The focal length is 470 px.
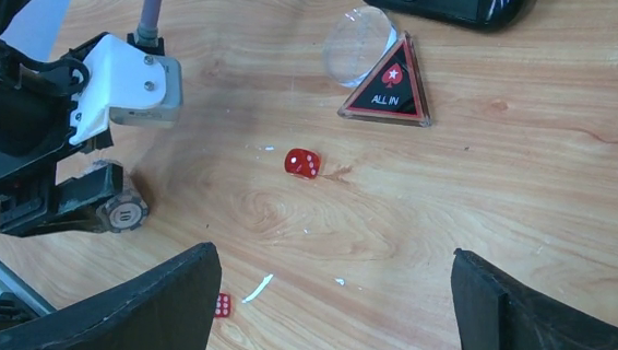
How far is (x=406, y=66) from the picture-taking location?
0.30 metres

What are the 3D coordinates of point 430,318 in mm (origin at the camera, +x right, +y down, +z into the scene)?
(66, 78, 246)

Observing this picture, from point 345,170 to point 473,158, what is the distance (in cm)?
8.8

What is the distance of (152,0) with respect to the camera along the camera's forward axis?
32.0 cm

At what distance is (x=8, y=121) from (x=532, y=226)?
310mm

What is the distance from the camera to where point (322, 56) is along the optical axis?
348 millimetres

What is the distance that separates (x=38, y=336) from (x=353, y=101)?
0.854 ft

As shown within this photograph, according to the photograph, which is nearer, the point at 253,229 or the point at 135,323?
the point at 135,323

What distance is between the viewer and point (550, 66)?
24.3cm

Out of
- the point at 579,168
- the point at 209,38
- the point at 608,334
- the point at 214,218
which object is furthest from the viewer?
the point at 209,38

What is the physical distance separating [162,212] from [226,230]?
0.09 metres

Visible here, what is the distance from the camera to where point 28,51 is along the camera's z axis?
0.73m

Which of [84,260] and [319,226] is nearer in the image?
[319,226]

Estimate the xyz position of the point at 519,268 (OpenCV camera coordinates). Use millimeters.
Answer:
(105, 47, 224)

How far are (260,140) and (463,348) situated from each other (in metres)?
0.28

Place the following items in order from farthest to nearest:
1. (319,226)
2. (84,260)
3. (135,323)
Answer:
(84,260) → (319,226) → (135,323)

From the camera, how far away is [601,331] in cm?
7.4

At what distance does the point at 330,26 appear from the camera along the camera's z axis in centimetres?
36.3

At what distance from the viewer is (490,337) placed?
0.10 m

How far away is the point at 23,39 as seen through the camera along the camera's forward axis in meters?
0.72

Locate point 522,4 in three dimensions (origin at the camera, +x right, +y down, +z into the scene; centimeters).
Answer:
(11.7, -9.3, 24.9)

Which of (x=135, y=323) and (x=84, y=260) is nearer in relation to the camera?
(x=135, y=323)
